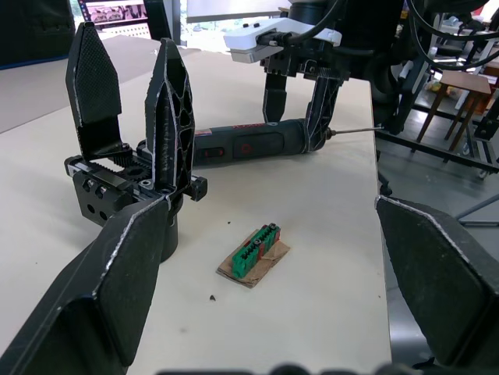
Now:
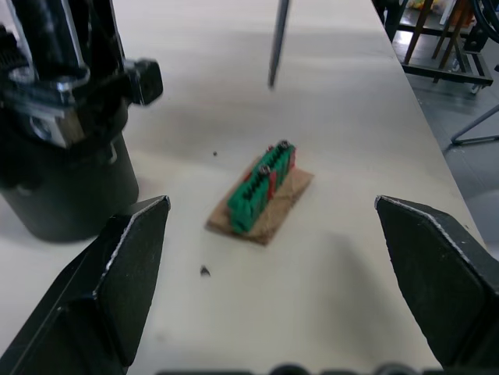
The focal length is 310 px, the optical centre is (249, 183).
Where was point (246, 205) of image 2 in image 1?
[243, 262]
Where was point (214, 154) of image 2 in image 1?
[229, 222]
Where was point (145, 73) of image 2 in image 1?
[200, 186]
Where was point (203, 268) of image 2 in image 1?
[212, 296]
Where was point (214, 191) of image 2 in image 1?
[225, 249]
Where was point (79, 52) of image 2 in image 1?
[175, 180]
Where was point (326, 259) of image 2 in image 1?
[285, 303]
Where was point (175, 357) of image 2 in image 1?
[191, 341]
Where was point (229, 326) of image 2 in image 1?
[222, 331]
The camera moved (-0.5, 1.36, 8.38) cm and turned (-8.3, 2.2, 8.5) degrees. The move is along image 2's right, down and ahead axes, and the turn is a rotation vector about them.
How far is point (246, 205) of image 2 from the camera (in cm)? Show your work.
Match in image 1: (243, 262)
Lens distortion: small
Corrected for the turn = (243, 262) rotated by (8.3, -2.2, -8.5) degrees = (240, 217)
Parallax in y = 217 - 205 = 12 px
Pixels from centre = 217 - 183 = 34 px
Depth = (focal length * move down - pixels from centre * move ahead) / parallax = (310 * 1.36 - 34 * 8.38) / 12 = (421.6 - 284.92) / 12 = 136.68 / 12 = 11.4 cm
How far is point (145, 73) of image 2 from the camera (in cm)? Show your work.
Match in image 1: (200, 186)
Lens distortion: small
Corrected for the turn = (200, 186) rotated by (8.3, -2.2, -8.5) degrees = (185, 149)
Parallax in y = 149 - 73 = 76 px
Pixels from centre = 149 - 183 = -34 px
Depth = (focal length * move down - pixels from centre * move ahead) / parallax = (310 * 1.36 - (-34) * 8.38) / 76 = (421.6 - (-284.92)) / 76 = 706.52 / 76 = 9.3 cm
